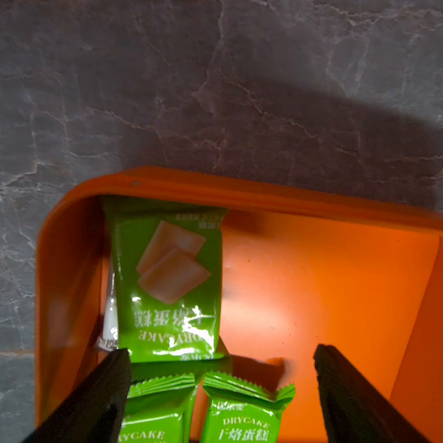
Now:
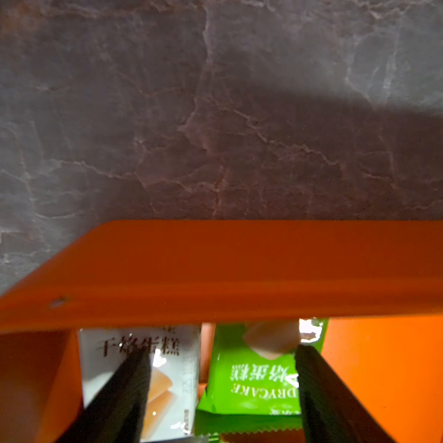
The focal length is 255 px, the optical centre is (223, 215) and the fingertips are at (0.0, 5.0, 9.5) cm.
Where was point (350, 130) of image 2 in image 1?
[327, 111]
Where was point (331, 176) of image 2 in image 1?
[310, 147]
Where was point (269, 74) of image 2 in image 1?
[267, 58]
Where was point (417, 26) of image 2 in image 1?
[383, 35]
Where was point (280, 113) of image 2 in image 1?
[273, 91]
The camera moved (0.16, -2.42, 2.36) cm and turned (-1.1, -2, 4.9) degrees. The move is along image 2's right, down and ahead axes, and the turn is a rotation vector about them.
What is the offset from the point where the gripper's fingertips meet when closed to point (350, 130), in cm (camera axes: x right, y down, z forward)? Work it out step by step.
Same point in image 1: (327, 111)
Lens distortion: small
Without the rotation = (327, 111) rotated by (1.1, 2, -4.9) degrees = (329, 95)
Shift in y = 95 - 130 = -35 px
Pixels from centre = 95 - 215 = -120 px
Depth = (focal length * move down - pixels from centre * move ahead) / shift = (255 * (-2.42) - (-120) * 2.36) / (-35) = (-617.1 - (-283.2)) / (-35) = -333.9 / (-35) = 9.5 cm
Right of the camera: about 4.7 cm
Down from the camera: about -3.0 cm
From the fingertips = (right, down, depth) - fingertips = (4.7, -3.0, 9.5) - (0.0, 5.0, 9.5) = (4.7, -8.0, 0.0) cm
Between the fingers? no
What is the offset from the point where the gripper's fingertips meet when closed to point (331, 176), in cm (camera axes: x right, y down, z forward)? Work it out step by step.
Same point in image 1: (310, 147)
Lens distortion: small
Without the rotation = (310, 147) rotated by (1.1, 2, -4.9) degrees = (314, 133)
Shift in y = 133 - 176 = -43 px
Pixels from centre = 133 - 215 = -82 px
Depth = (focal length * move down - pixels from centre * move ahead) / shift = (255 * (-2.42) - (-82) * 2.36) / (-43) = (-617.1 - (-193.52)) / (-43) = -423.58 / (-43) = 9.9 cm
Right of the camera = (x - centre x) * depth / focal length = (331 - 223) * 9.9 / 255 = 4.2 cm
Down from the camera = (y - centre y) * depth / focal length = (176 - 215) * 9.9 / 255 = -1.5 cm
From the fingertips = (right, down, depth) - fingertips = (4.2, -1.5, 9.9) - (0.0, 5.0, 9.5) = (4.2, -6.5, 0.4) cm
Between the fingers? no
